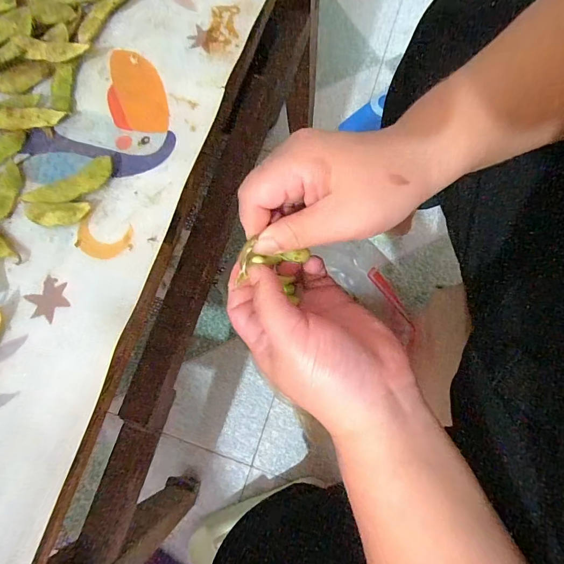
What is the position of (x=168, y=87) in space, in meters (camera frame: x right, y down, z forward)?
(-0.067, -0.115, 0.218)

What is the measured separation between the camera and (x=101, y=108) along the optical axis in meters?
0.22

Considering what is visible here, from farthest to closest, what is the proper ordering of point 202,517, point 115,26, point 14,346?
point 202,517
point 115,26
point 14,346

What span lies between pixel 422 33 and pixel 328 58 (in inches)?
22.21

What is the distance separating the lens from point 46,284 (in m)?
0.19

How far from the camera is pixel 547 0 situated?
231 millimetres

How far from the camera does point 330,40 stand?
2.805 ft

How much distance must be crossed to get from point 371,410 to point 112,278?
5.69 inches

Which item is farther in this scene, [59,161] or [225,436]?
[225,436]

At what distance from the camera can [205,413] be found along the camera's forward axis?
0.66m

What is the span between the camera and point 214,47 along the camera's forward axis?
0.736 ft

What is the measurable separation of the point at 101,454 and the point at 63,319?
7.04 inches

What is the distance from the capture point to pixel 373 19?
0.87 meters

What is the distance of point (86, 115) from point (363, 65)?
814 millimetres

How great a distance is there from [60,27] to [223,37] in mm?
98

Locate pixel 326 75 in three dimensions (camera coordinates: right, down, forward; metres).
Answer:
(0.101, -0.470, 0.841)

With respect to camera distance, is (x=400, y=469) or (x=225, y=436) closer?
(x=400, y=469)

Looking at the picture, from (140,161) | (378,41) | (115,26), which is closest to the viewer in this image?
(140,161)

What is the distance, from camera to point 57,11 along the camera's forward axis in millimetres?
225

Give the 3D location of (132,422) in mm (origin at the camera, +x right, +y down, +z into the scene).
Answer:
(-134, 125, 329)

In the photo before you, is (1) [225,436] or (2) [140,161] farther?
(1) [225,436]

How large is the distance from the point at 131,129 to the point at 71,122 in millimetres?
36

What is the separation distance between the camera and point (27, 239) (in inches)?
7.73
